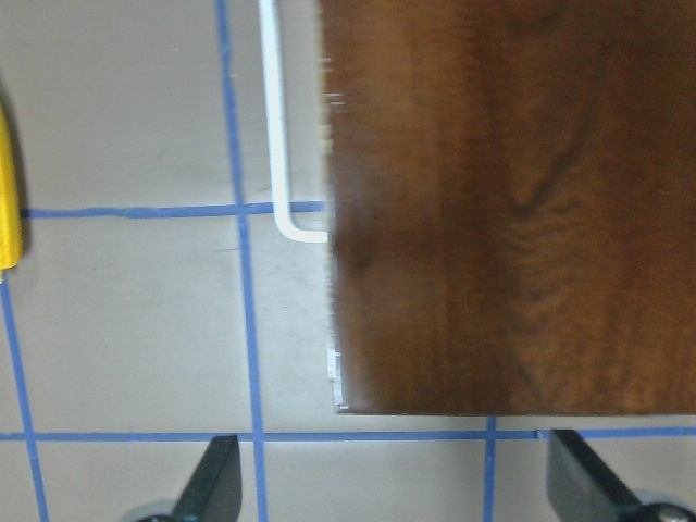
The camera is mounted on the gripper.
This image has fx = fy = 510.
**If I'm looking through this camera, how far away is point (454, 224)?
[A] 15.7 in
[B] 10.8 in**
[B]

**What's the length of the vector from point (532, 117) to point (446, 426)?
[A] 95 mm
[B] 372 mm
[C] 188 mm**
[B]

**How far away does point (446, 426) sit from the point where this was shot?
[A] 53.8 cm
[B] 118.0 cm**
[A]

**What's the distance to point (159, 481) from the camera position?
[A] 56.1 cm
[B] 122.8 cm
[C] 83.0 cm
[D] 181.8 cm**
[A]

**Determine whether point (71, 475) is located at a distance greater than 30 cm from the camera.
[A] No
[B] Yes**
[B]

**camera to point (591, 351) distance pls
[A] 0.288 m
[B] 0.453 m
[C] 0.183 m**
[A]

